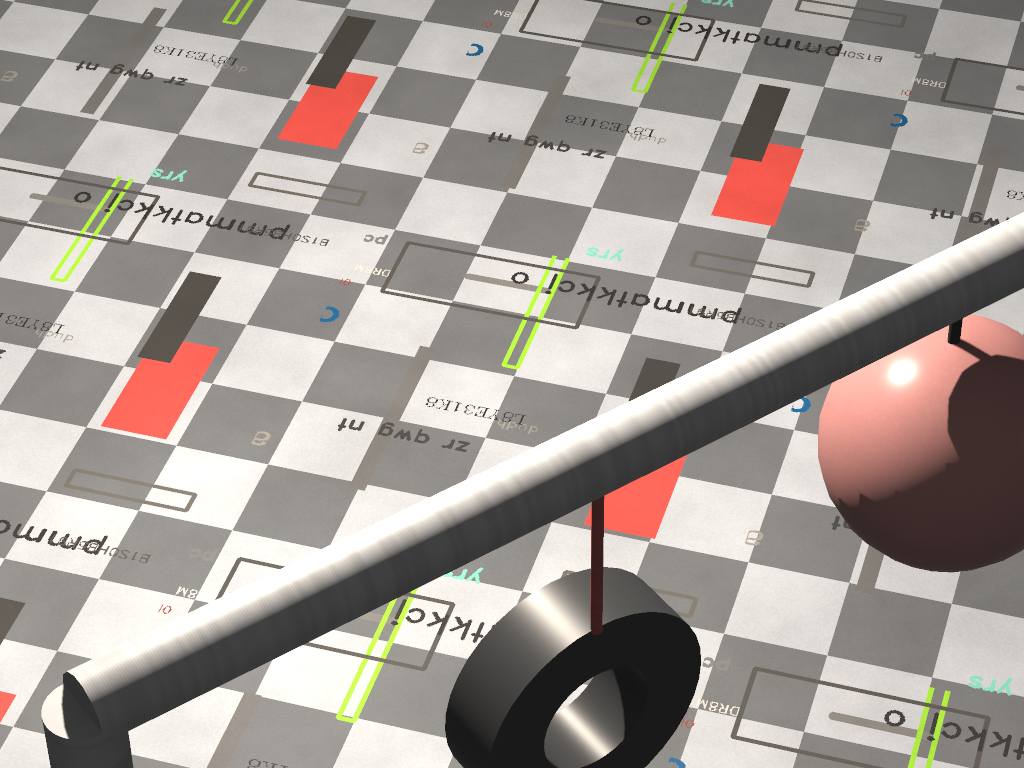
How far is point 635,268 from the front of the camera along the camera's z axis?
107.4 cm

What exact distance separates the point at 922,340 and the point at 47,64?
1.834ft

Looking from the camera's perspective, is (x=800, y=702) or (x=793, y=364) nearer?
(x=793, y=364)

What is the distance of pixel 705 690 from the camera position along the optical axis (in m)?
0.914

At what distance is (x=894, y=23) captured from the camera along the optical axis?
1194 millimetres

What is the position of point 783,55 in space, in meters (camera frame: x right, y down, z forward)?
(0.111, -0.135, 1.178)

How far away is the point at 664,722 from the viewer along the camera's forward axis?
2.413 feet

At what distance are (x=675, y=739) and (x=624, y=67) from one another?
0.365 meters

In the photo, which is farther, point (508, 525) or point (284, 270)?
point (284, 270)

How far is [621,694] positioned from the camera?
733 mm

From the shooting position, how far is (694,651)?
0.725 m

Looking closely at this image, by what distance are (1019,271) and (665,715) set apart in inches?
5.68

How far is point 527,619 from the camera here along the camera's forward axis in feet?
2.296

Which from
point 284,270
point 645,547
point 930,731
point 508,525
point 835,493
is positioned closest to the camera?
point 508,525

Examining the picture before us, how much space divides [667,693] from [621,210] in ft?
1.311

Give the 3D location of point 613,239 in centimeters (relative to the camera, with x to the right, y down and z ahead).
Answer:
(3.8, -5.5, 108.8)

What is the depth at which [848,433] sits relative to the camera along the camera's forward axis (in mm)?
720
